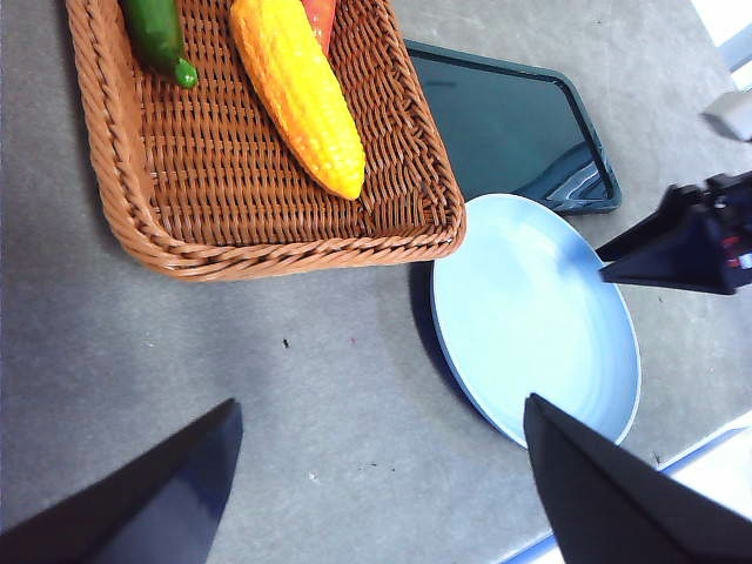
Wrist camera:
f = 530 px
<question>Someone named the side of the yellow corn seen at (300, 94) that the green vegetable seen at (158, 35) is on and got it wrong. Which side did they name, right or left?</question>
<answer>Right</answer>
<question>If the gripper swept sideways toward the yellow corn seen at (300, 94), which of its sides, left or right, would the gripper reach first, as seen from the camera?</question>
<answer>Right</answer>
